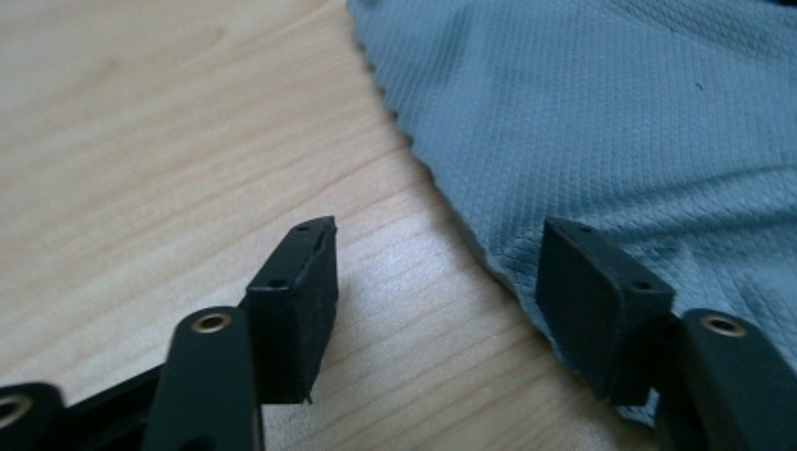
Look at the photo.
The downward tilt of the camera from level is 59 degrees.
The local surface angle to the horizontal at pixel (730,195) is 9 degrees.
